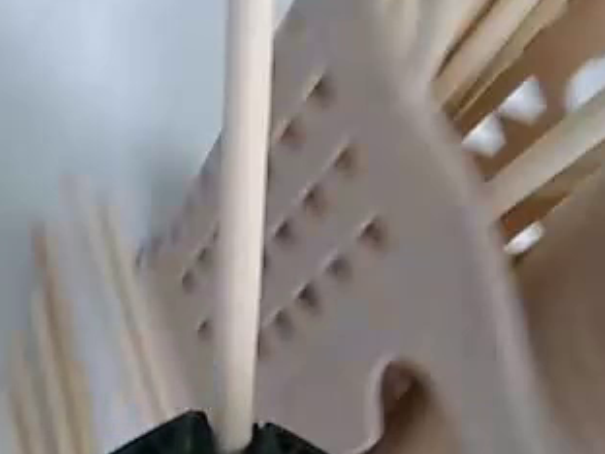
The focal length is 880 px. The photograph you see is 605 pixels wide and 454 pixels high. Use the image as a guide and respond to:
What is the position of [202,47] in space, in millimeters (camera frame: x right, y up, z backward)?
(-40, 71, -352)

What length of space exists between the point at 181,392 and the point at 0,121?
113 millimetres

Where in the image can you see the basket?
[371, 200]

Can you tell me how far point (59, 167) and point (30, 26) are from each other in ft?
0.194

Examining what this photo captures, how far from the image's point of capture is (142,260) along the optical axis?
297mm

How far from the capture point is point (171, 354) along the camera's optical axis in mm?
284

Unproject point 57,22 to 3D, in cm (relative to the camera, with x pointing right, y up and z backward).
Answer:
(-9.1, 7.6, -32.8)

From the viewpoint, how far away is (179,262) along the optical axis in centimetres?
27.4

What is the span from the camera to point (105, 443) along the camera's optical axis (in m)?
0.267

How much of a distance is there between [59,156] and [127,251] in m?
0.041

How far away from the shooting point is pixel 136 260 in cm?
29.8

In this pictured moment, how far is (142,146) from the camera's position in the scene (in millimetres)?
320

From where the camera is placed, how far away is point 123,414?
0.273 metres

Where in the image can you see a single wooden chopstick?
[249, 123]

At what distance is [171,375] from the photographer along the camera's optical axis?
28.3cm

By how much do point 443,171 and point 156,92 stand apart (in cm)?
18.4
